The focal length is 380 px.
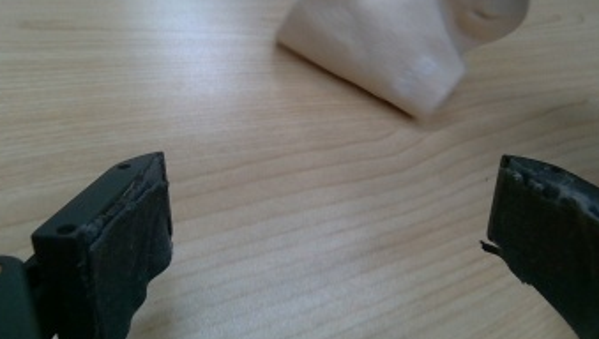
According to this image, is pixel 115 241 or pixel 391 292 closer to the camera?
pixel 115 241

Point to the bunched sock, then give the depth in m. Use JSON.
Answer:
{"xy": [398, 30], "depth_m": 0.181}

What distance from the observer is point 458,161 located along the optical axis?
178 millimetres

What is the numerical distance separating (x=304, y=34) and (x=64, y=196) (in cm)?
12.8

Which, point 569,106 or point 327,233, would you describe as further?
point 569,106

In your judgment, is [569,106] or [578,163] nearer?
[578,163]

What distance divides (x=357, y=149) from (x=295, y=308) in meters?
0.077

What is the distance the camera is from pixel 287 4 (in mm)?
233

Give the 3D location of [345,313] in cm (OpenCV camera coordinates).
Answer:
(1.4, 4.4, 11.8)

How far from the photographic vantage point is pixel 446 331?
0.122 metres

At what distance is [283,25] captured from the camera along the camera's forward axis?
194mm

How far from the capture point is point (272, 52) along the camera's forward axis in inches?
7.78

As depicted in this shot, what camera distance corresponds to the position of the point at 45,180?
0.120m

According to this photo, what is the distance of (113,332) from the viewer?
0.218 feet

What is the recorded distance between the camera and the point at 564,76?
0.265 meters

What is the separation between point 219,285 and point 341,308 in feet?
0.125

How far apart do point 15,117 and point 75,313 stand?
10.5 cm

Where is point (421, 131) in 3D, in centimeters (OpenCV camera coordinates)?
(5.9, -1.8, 18.5)
